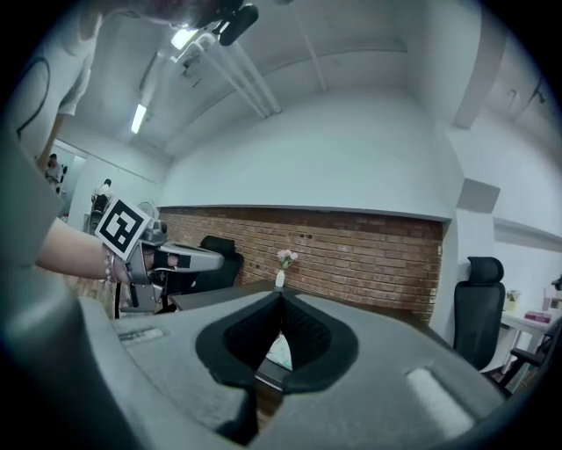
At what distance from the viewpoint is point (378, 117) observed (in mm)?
905

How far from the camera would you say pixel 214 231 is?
1688 millimetres

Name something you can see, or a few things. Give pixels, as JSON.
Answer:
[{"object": "pack", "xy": [279, 352]}]

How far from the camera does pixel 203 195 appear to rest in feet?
5.902

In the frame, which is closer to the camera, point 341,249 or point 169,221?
point 341,249

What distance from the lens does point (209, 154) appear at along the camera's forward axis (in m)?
2.092

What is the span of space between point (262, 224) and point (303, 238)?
45.8cm

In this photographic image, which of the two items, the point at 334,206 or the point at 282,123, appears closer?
the point at 334,206

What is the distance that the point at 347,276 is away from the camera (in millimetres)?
906

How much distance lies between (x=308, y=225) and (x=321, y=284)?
1.646 feet

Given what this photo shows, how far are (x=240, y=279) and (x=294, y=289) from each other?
2.065ft

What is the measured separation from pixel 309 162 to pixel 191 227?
209.4 cm

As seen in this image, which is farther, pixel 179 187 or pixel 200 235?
pixel 179 187

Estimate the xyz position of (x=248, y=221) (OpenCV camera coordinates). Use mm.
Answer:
(-380, -42, 1457)

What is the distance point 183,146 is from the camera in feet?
9.503

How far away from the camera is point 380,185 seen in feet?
2.686

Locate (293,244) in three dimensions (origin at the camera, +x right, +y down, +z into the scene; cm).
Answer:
(10.5, 17.7, 115.7)

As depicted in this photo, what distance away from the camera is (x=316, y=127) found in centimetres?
119.0
